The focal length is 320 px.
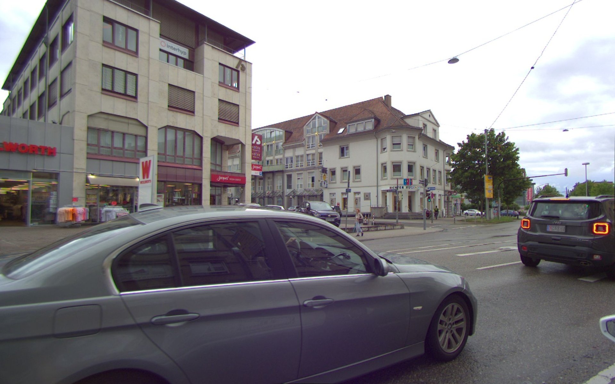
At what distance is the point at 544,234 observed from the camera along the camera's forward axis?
6.81 m

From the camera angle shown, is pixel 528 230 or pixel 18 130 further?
pixel 18 130

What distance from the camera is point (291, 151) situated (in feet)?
177

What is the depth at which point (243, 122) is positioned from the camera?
28.6 meters

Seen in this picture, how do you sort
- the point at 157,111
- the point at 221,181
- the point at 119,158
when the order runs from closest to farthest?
1. the point at 119,158
2. the point at 157,111
3. the point at 221,181

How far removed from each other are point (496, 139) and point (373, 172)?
48.8ft

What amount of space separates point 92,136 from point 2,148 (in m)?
4.38

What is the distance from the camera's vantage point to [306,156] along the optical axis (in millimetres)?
52127

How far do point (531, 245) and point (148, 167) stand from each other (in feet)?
45.0

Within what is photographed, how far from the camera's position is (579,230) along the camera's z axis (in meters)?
6.38

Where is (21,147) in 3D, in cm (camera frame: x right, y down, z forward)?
(-1559, -244, 1704)

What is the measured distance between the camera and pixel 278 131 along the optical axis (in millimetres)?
56367

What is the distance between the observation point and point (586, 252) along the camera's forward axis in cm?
628

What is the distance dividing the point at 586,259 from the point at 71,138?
23769 millimetres

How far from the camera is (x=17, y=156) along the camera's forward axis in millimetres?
16976

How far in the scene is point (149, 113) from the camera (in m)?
22.3

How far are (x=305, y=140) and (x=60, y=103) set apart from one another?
115 feet

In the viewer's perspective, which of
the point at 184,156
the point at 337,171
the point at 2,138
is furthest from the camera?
the point at 337,171

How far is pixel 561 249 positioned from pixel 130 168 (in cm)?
2294

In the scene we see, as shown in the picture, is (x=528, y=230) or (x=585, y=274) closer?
(x=585, y=274)

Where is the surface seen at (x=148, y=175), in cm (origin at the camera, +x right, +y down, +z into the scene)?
(-687, -79, 1343)

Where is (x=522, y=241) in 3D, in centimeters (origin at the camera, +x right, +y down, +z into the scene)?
(487, 104, 723)
